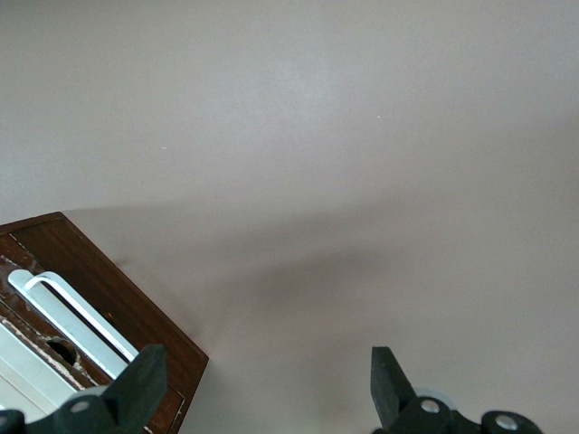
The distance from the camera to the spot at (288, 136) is 54.5 cm.
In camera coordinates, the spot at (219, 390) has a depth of 66.0 cm.
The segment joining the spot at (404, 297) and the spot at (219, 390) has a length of 38.5 cm.
